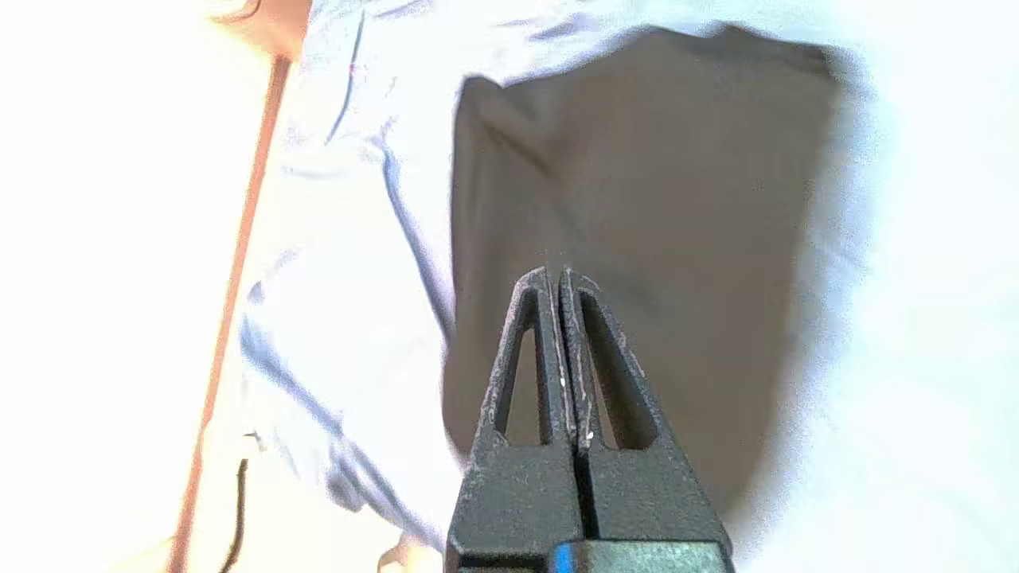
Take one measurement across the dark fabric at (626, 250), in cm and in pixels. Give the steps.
Real span ≈ 26.8 cm
Opposite edges: (451, 216), (791, 282)
Apparent span = √((791 - 451)² + (282 - 216)²) = 346 px
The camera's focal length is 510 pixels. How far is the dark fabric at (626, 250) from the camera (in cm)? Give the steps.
Distance from the camera = focal length · real span / apparent span = 510 · 26.8 / 346 = 39.5 cm
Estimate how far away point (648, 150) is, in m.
0.384
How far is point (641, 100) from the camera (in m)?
0.388
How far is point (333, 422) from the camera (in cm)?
52.8
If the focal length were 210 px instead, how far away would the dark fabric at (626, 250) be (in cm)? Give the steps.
Distance from the camera = focal length · real span / apparent span = 210 · 26.8 / 346 = 16.3 cm
